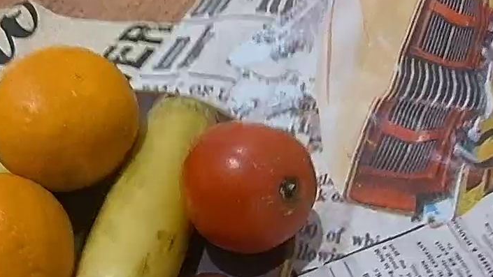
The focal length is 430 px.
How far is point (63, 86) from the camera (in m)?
0.153
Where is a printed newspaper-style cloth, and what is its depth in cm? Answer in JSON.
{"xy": [490, 247], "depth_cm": 15.8}
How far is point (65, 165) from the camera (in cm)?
15.4
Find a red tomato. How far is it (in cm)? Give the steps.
Position in the image: (249, 181)
Edges: (182, 187), (315, 187)
Apparent size = 315 − 182 = 133 px
Real size ≈ 4.7 cm
Distance = focal length × real size ÷ apparent size = 430 × 4.7 ÷ 133 = 15.2 cm
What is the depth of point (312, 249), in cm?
17.6
